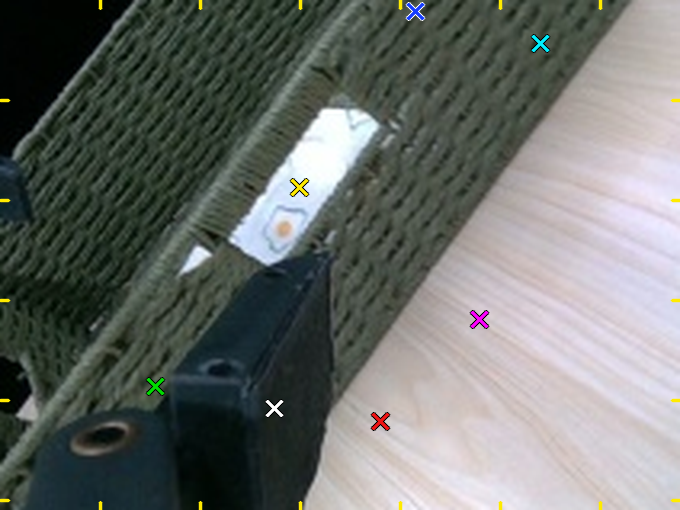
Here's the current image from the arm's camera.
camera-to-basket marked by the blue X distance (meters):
0.303
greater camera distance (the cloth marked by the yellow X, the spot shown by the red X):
cloth marked by the yellow X
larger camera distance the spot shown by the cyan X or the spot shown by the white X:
spot shown by the cyan X
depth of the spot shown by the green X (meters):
0.311
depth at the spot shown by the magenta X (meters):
0.324
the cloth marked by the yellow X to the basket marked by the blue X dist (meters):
0.156
